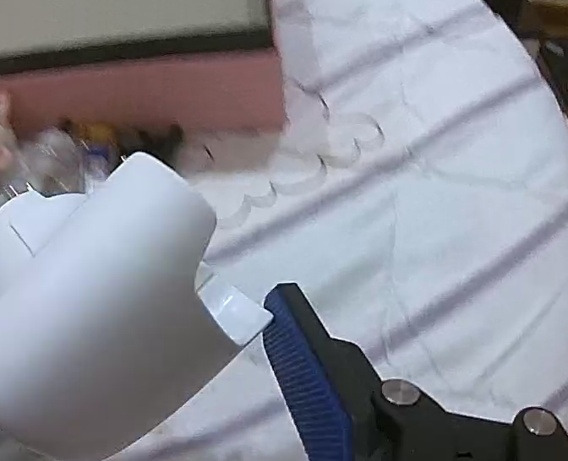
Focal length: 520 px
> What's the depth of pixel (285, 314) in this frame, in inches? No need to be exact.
4 in.
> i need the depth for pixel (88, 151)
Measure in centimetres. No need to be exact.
22 cm.
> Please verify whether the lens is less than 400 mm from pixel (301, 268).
Yep.
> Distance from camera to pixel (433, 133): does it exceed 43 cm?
Nope.
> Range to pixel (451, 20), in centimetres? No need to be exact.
28 cm.
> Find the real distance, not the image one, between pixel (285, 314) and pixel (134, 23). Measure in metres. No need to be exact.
0.24 m.
